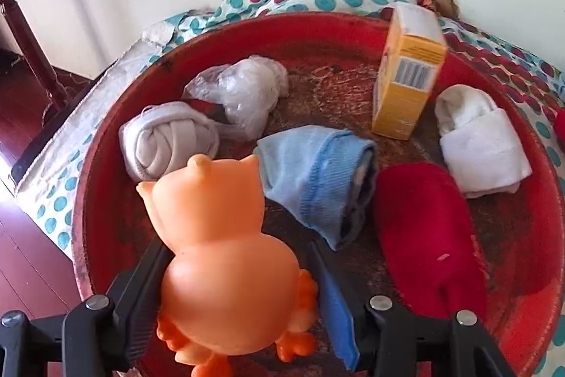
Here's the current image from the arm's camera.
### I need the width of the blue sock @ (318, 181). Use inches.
It measures about 1.9 inches.

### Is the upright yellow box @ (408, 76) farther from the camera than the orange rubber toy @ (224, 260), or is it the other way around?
The upright yellow box.

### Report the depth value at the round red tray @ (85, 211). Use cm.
The camera is 14.9 centimeters from the round red tray @ (85, 211).

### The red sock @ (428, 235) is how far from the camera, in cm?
I'd say 11.2 centimeters.

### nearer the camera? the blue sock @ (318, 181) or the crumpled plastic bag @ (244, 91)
The blue sock, it seems.

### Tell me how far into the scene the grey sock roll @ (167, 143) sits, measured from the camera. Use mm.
The grey sock roll @ (167, 143) sits about 167 millimeters away.

